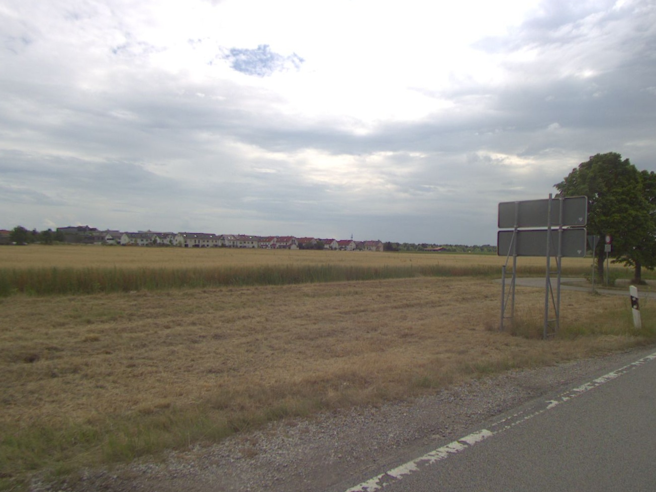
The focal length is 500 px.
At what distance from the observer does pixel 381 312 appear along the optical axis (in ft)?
45.1

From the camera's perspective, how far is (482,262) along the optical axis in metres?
43.8

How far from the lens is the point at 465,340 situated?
941 centimetres

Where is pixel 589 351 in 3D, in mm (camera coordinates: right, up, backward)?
(4222, -1628, -7924)

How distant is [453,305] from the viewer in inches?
635

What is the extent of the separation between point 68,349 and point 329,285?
15324 millimetres

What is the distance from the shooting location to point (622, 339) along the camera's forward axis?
29.3ft

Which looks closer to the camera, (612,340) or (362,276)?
(612,340)

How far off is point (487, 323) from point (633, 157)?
26866mm

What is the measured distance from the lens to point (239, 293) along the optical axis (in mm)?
17838

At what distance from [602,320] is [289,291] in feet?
36.4

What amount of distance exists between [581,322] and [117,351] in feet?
33.8

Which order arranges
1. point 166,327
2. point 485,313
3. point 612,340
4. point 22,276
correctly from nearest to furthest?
point 612,340
point 166,327
point 485,313
point 22,276

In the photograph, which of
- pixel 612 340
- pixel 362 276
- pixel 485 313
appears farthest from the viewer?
pixel 362 276

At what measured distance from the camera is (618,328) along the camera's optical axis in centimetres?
1006

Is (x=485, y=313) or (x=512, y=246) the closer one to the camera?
(x=512, y=246)

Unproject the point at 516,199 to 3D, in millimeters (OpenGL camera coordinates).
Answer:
(4382, 1030, -11551)

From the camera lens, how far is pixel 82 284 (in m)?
17.7

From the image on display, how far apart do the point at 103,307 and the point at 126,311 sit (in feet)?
2.93

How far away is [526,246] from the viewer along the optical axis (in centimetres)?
1137

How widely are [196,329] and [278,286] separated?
11470mm

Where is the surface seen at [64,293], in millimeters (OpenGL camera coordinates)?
(-8866, -1544, -16882)

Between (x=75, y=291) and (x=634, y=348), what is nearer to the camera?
(x=634, y=348)
